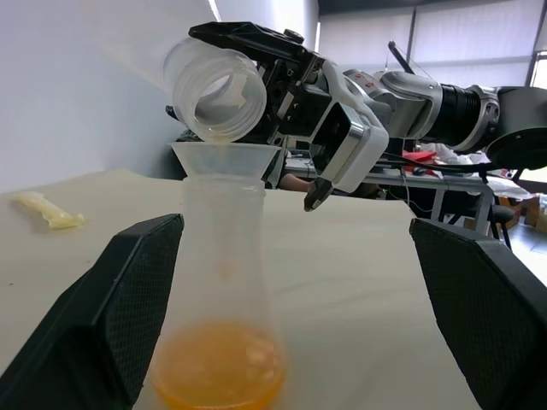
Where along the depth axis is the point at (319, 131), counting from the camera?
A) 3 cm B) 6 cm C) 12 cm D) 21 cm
D)
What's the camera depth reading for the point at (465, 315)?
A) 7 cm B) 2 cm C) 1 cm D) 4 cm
A)
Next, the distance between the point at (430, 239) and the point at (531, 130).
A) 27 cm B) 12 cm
A)
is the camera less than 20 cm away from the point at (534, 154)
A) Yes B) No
B)
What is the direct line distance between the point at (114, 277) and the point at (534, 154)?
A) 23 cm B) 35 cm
B)
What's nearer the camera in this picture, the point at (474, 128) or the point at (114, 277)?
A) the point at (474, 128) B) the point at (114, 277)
B)
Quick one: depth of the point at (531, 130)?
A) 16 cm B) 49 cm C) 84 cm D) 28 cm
D)
